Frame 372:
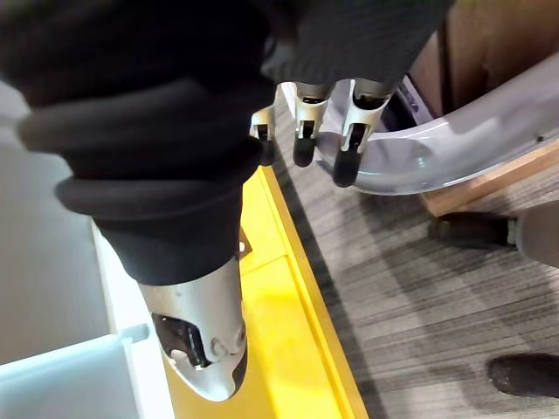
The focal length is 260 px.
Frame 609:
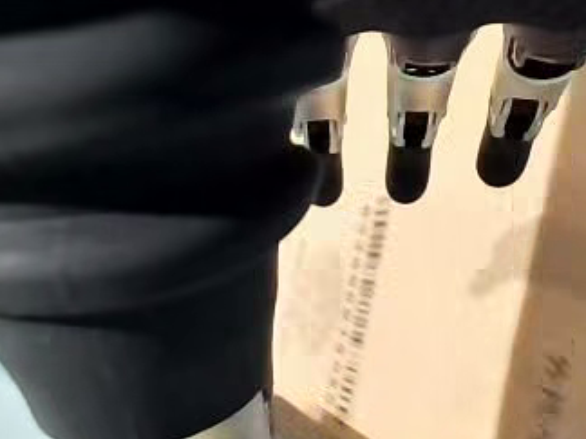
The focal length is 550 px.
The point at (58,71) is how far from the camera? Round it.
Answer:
approximately 0.05 m
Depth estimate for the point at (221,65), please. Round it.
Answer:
approximately 0.05 m
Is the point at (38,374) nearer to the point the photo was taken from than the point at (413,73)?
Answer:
yes
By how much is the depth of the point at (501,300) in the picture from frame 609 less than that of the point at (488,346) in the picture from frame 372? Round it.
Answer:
0.33 m
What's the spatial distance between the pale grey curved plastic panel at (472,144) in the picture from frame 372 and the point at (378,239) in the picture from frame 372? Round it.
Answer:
approximately 0.52 m
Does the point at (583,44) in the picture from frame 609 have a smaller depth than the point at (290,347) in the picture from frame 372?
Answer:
yes
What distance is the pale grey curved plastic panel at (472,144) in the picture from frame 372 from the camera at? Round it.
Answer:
approximately 0.12 m
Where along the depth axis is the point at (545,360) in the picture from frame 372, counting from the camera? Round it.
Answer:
approximately 0.44 m
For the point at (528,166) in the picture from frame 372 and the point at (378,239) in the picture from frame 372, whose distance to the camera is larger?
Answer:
the point at (378,239) in the picture from frame 372
